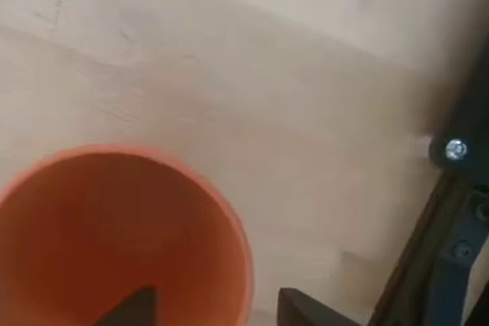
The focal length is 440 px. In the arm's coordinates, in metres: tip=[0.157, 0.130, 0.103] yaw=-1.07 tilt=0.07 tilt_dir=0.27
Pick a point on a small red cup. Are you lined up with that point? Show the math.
Small red cup: at (111, 256)
Going straight down, the gripper lands at: (223, 296)
Gap right in the picture ≈ -0.042 m
Gap up in the picture ≈ -0.020 m (measured in the arm's xy plane; from this camera angle, the point appears above the landing spot)
Picture right, in the arm's axes = (cos(yaw), sin(yaw)) = (cos(-1.07), sin(-1.07)) = (0.480, -0.877)
Picture up, in the arm's axes = (-sin(yaw), cos(yaw)) = (0.877, 0.480)
Move = gap right · picture right + gap up · picture up = -0.042 · (0.480, -0.877) + (-0.020) · (0.877, 0.480) = (-0.038, 0.027) m
New position = tip + move = (0.157, 0.130) + (-0.038, 0.027) = (0.119, 0.157) m
Distance to move = √((-0.038)² + 0.027²) = 0.047 m
Lined up (within 0.02 m)? 0.047 ≥ 0.02, so no
